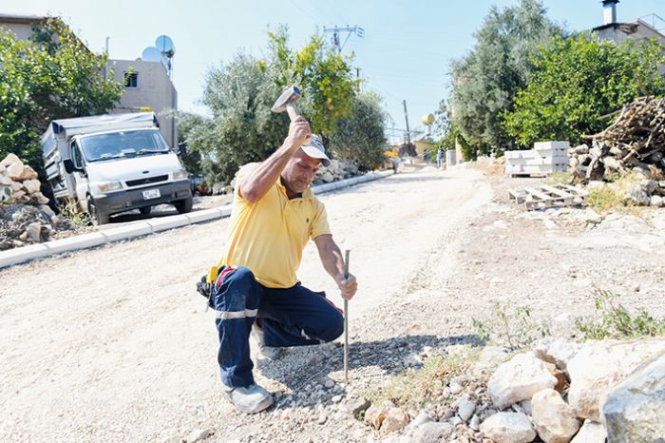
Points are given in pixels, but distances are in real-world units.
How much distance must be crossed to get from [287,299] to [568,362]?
1.69 metres

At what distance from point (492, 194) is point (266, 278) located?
869cm

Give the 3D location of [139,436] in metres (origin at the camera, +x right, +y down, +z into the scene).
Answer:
(-1.09, 1.21, 2.83)

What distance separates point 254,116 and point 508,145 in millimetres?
12005

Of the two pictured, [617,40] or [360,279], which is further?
[617,40]

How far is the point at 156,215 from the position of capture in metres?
12.4

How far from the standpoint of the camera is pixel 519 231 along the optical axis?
725 centimetres

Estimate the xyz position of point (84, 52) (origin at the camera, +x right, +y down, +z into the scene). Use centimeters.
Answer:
(-935, -635, 1894)

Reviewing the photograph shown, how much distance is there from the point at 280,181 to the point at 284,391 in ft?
4.32

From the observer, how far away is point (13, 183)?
912cm

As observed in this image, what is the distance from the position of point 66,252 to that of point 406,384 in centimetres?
638

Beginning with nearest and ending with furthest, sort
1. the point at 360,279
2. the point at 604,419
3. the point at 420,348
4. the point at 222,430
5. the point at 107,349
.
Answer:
the point at 604,419 → the point at 222,430 → the point at 420,348 → the point at 107,349 → the point at 360,279

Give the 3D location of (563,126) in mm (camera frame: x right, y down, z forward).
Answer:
(7120, -2909, 15484)

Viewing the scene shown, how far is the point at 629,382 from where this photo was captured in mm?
1821

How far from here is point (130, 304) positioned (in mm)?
5066

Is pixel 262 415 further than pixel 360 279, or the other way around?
pixel 360 279

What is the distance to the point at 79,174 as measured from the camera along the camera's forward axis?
11141mm

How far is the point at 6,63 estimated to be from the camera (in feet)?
54.7

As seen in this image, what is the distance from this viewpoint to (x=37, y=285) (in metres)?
5.95

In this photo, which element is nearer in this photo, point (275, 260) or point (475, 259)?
point (275, 260)

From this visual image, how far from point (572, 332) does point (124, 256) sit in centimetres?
603

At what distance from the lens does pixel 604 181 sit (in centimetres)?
930

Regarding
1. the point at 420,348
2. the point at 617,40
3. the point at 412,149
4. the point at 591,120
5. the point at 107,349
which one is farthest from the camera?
the point at 412,149
